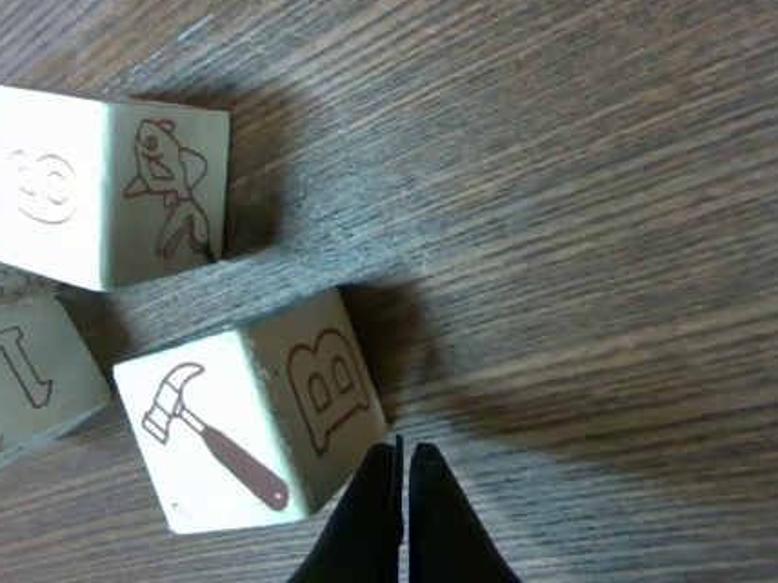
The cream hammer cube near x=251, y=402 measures 1.5 in across.
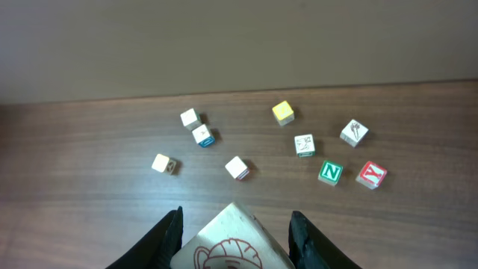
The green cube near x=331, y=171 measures 1.2 in across.
